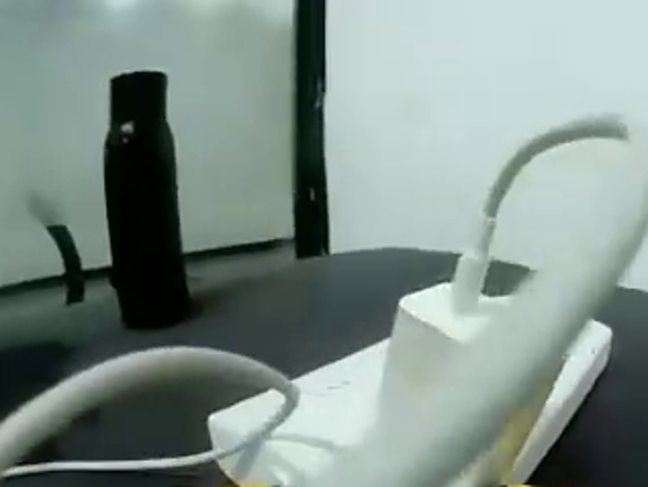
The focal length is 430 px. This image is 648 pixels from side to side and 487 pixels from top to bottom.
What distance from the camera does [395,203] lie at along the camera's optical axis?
67.5 cm

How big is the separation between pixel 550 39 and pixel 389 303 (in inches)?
14.45

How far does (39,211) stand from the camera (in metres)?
0.594

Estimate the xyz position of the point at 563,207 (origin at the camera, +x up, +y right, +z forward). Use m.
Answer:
(0.047, 0.274, 0.446)

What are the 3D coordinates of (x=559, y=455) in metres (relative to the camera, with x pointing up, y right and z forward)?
(-0.087, 0.095, 0.143)

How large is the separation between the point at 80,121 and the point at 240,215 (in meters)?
0.344

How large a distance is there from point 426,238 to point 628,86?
1.199 feet

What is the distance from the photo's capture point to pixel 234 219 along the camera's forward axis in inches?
31.09

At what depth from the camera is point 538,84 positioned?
1.470ft

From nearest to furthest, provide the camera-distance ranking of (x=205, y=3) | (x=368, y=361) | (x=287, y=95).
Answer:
(x=368, y=361)
(x=205, y=3)
(x=287, y=95)

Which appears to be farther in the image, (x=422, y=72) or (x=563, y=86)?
(x=422, y=72)

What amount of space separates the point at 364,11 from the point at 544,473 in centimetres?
73.7

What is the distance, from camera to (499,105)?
1.635 feet

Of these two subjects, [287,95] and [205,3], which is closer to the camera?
[205,3]

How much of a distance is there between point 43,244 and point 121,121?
42.6 centimetres

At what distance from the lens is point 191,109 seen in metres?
0.713

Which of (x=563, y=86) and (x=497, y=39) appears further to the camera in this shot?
(x=497, y=39)

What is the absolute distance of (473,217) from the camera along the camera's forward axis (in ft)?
1.828

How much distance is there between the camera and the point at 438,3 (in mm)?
550

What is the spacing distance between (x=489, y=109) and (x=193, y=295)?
1.382ft

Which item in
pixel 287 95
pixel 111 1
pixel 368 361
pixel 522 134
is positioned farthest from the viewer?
pixel 287 95

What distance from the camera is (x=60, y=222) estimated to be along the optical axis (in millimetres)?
617

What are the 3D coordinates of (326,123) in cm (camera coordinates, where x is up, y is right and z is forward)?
(22.6, -0.1, 79.6)
